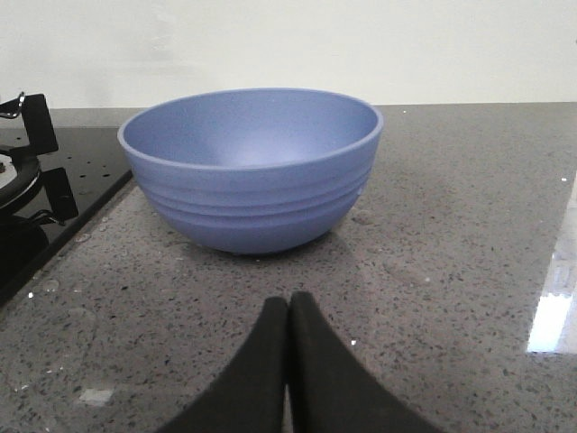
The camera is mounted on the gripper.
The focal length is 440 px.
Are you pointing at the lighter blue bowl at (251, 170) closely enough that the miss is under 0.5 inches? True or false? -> false
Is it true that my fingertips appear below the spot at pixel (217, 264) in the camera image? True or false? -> true
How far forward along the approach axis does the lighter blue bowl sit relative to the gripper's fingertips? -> 3 inches
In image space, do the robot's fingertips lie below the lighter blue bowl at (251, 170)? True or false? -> true
